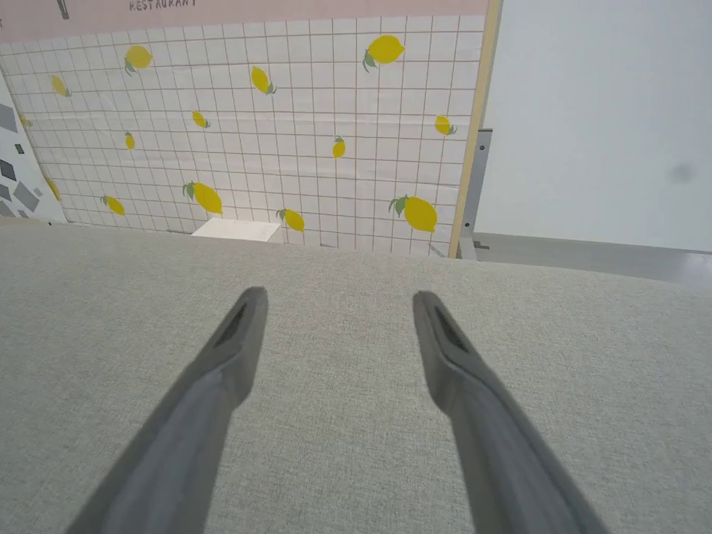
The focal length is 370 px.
**I'd like the distance from the camera to point (252, 300). I need it in cm. Return JSON.**
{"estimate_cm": 10.3}

**Which is the more faraway one, point (91, 463) or point (204, 504)? Return JSON.**
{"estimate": "point (91, 463)"}

**So how far is point (401, 147) from point (513, 48)? I need it in cm. Return JSON.**
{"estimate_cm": 34.3}

**Depth to point (513, 48), please. I need it in cm. Return JSON.**
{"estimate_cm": 85.1}

**Point (711, 419) — depth? I need it in cm. Return JSON.**
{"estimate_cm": 25.9}

**Tell me the distance from the viewpoint to point (78, 139). I need it in cm. Return JSON.**
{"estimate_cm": 97.5}

